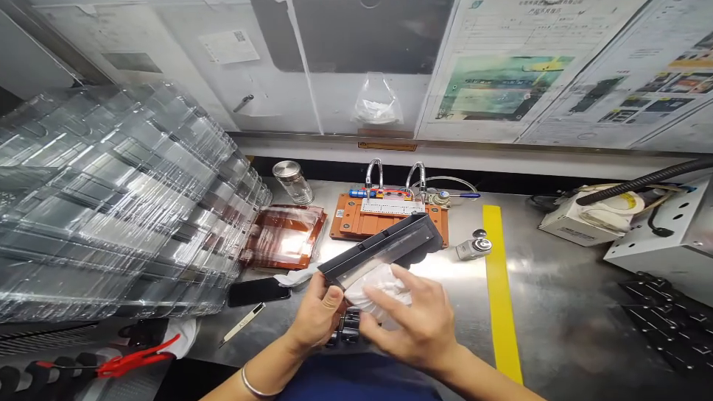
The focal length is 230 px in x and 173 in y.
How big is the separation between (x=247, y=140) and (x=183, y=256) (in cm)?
44.6

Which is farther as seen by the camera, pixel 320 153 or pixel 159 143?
pixel 320 153

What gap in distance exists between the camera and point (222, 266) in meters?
0.54

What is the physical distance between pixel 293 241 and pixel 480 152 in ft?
1.97

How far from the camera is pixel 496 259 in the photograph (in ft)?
2.06

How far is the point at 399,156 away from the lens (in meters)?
0.67

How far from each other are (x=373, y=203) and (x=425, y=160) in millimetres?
218

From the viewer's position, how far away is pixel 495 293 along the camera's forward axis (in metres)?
0.57

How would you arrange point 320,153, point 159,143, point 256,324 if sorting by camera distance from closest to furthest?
point 159,143
point 256,324
point 320,153

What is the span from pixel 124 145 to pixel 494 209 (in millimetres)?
860

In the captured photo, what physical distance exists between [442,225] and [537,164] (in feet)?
1.15

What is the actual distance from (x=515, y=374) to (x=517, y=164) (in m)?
0.68

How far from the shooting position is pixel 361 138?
23.87 inches

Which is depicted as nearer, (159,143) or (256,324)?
(159,143)

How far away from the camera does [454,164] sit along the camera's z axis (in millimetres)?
679

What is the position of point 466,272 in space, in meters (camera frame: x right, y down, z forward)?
(0.307, 0.267, 0.630)

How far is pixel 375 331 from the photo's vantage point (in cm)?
23.0

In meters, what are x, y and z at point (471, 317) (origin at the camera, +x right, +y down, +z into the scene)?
(0.282, 0.379, 0.539)

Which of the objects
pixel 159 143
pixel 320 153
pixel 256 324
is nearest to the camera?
pixel 159 143

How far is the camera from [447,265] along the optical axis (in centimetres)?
65.7

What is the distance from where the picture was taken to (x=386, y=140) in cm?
59.4

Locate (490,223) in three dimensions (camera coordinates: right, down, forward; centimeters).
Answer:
(40.1, 9.3, 70.5)
